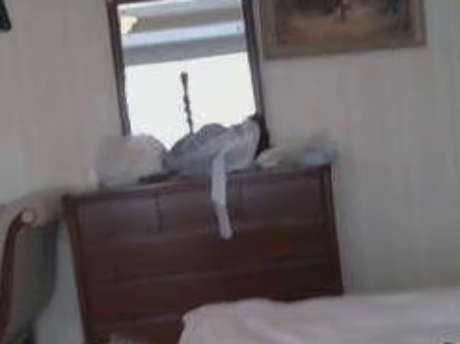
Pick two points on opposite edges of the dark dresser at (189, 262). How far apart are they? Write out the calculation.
Real span ≈ 114.9 cm
Edge pixels: (77, 277), (337, 244)
Span in pixels = sqrt((337 - 77)^2 + (277 - 244)^2) = 262 px
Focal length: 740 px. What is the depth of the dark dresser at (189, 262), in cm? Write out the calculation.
Distance = focal length * real span / span in pixels = 740 * 114.9 / 262 = 324.5 cm
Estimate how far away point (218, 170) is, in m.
3.158
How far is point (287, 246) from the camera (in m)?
3.220
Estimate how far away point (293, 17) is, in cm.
361.9
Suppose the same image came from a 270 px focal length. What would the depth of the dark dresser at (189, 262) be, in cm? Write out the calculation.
Distance = focal length * real span / span in pixels = 270 * 114.9 / 262 = 118.4 cm
